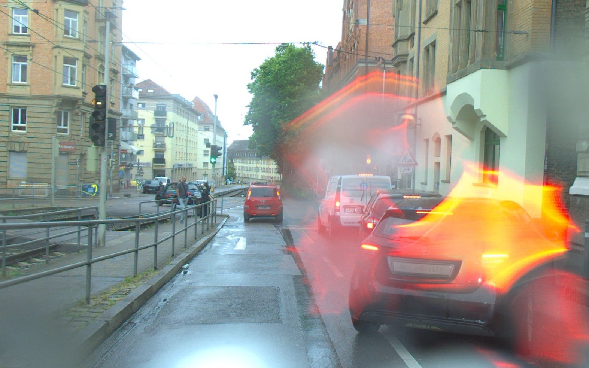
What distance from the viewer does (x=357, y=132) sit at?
54540 mm

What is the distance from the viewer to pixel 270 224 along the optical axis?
81.7 feet

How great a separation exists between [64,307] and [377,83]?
50.2m

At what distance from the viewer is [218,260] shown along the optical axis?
39.5 ft

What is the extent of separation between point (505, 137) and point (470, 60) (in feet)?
8.48

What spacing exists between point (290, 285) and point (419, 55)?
21943mm

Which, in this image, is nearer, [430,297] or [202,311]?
[430,297]

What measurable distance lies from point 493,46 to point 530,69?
5.31 ft

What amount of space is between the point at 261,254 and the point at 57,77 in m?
39.5

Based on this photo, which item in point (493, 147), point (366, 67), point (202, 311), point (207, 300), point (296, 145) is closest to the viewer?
point (202, 311)

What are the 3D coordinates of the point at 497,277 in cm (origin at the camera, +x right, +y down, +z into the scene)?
(180, 80, 535)

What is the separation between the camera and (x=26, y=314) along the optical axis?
18.5ft

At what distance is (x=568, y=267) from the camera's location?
17.1 ft

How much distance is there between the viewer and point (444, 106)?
80.2 feet

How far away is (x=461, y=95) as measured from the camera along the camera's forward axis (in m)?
19.5

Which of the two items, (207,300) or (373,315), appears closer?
(373,315)

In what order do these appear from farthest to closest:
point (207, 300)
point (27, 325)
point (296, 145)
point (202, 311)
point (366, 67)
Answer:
point (296, 145) → point (366, 67) → point (207, 300) → point (202, 311) → point (27, 325)

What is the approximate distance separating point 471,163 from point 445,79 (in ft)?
15.9

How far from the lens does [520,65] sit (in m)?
16.9

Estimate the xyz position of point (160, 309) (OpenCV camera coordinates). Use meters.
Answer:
(-1.62, 1.43, 7.28)

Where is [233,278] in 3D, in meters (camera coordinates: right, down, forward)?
(-0.99, 1.45, 9.75)

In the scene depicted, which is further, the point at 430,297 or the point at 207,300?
the point at 207,300

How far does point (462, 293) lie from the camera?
5490mm
